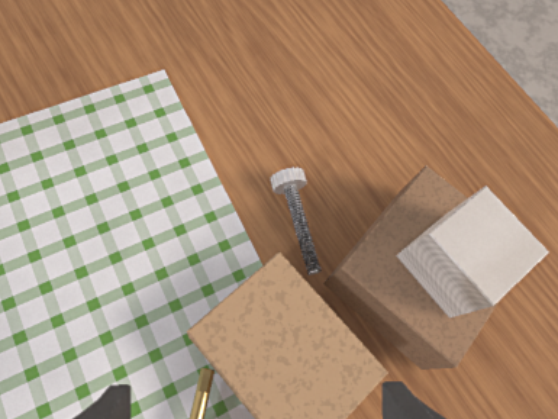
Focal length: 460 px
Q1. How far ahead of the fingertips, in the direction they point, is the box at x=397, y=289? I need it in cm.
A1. Approximately 7.6 cm.

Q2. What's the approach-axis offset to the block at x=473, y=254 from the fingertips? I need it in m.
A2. Roughly 0.046 m.

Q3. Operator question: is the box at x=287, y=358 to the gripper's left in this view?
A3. nope

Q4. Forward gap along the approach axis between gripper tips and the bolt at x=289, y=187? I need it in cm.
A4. Something like 11.6 cm.

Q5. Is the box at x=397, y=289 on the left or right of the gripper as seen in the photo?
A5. Right, that's it.

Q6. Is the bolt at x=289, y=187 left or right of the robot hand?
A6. Right, as far as I can tell.

